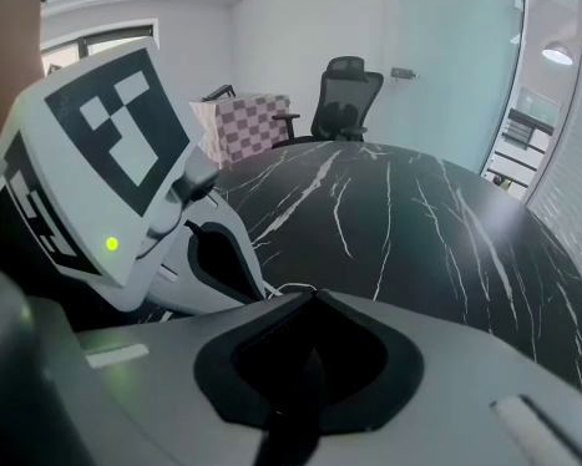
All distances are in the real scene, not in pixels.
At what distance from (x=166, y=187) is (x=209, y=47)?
9.934 ft

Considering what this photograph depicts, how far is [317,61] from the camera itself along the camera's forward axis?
1318mm

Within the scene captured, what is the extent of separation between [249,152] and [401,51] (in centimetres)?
144.4

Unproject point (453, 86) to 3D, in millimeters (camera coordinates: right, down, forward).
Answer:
(1161, -1029, 786)

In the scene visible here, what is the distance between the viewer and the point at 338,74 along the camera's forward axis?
1071 mm

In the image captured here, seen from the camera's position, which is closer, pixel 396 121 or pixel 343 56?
pixel 343 56

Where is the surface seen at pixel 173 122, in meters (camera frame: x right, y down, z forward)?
(-0.061, -0.052, 0.078)

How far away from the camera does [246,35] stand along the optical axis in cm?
156.9

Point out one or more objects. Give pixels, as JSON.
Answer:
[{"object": "dark strip", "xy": [293, 403]}]

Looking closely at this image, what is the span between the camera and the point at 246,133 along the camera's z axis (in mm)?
1210

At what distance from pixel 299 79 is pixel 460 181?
1.934 m

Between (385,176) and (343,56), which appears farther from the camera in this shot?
(343,56)

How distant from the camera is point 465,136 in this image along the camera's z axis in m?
0.937

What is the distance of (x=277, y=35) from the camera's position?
1.360 m

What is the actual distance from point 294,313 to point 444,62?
68.71 inches

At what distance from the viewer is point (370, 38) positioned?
0.914 metres

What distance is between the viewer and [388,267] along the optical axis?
0.210 m

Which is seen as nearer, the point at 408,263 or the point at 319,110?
the point at 408,263
